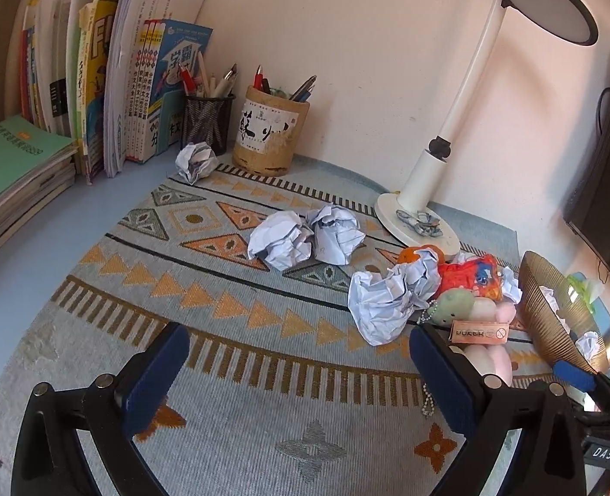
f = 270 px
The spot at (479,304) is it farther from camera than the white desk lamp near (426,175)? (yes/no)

no

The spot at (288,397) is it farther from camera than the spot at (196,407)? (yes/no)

yes

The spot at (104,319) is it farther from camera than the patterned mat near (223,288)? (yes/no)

no

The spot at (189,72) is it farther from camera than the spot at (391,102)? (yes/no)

no

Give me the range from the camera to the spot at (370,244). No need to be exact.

approx. 13 inches

